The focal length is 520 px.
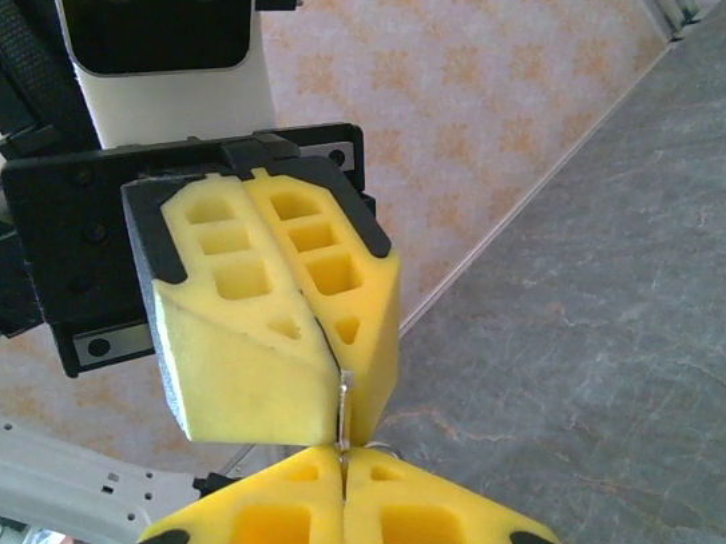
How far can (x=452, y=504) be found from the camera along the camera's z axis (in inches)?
2.78

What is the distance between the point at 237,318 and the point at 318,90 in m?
0.60

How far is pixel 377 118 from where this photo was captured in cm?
66.9

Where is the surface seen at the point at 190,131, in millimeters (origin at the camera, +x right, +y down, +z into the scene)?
(-49, -40, 146)

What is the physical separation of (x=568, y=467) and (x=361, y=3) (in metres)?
0.55

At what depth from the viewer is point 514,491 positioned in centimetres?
39.2

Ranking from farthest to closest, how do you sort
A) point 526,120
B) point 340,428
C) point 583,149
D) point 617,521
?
point 526,120, point 583,149, point 617,521, point 340,428

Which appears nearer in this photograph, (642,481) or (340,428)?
(340,428)

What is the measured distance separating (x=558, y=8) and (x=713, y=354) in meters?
0.52

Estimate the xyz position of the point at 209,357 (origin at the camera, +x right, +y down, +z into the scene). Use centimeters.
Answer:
(-2.7, 1.5, 9.1)

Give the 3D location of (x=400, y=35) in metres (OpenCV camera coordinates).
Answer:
(0.046, -0.292, 0.646)

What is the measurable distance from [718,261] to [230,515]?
0.44m

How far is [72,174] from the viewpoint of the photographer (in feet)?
0.40

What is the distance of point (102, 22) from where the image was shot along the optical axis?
11.4cm

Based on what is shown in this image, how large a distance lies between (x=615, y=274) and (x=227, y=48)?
426mm

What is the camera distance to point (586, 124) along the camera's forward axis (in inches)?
29.16

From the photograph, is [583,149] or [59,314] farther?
[583,149]

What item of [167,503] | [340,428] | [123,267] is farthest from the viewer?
[167,503]

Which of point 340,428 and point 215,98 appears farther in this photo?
point 215,98

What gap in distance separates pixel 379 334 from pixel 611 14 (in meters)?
0.78

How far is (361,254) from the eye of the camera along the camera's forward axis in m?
0.11

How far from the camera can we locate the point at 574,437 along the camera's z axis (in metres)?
0.39

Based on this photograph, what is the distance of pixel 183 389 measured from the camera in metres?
0.10
